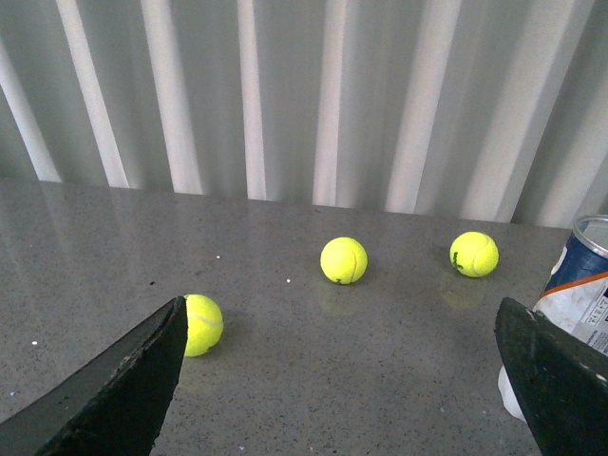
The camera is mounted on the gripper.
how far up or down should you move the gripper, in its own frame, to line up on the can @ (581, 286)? 11.5 cm down
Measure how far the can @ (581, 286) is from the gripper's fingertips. About 28.8 cm
